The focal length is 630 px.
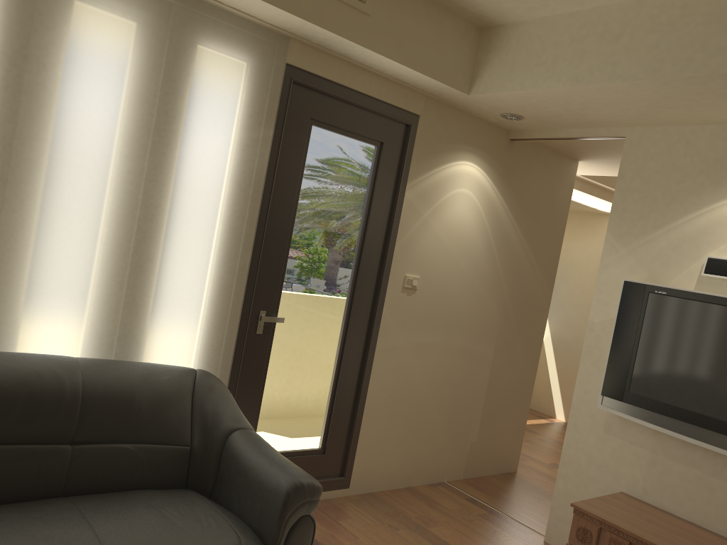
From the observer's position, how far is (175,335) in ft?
10.2

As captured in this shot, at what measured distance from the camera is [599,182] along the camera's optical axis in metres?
5.98

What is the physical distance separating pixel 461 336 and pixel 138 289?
93.6 inches

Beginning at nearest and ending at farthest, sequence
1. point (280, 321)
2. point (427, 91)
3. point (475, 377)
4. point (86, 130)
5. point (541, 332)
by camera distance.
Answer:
point (86, 130) < point (280, 321) < point (427, 91) < point (475, 377) < point (541, 332)

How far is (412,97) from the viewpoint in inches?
152

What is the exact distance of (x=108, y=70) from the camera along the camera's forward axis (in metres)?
2.74

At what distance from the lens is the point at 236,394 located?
3442mm

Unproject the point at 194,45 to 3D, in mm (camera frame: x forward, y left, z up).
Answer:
(2966, 798, 1069)

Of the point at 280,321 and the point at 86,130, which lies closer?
the point at 86,130

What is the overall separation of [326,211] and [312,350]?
0.84m

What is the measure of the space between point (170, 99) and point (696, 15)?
240cm

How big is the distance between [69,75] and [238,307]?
53.0 inches

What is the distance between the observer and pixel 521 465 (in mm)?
5392

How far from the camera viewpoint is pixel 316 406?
12.6 ft

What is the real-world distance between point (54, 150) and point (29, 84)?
273mm

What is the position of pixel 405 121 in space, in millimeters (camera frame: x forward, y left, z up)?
(3876, -256, 929)

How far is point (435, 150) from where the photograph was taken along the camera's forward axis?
4081mm

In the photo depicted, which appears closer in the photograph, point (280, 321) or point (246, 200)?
point (246, 200)

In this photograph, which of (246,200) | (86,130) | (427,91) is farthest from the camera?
(427,91)

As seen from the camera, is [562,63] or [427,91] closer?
[562,63]

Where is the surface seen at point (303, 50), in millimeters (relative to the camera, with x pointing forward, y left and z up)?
(3338, 318, 1180)

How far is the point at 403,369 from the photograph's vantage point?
4.20m

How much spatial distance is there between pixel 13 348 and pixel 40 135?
907mm
